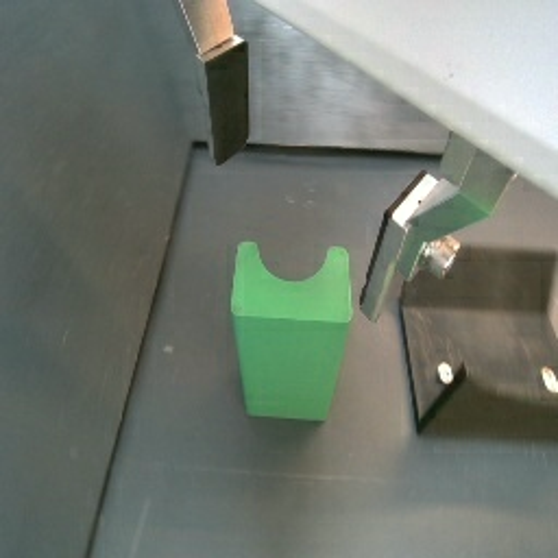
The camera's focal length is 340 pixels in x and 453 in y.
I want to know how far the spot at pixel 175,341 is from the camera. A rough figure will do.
272 millimetres or so.
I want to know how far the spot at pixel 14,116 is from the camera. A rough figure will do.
231 millimetres or so.
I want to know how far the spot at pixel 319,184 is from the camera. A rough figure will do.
355 millimetres or so.
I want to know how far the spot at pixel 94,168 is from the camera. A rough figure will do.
268 millimetres or so.
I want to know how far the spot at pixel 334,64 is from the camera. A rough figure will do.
354 millimetres or so.
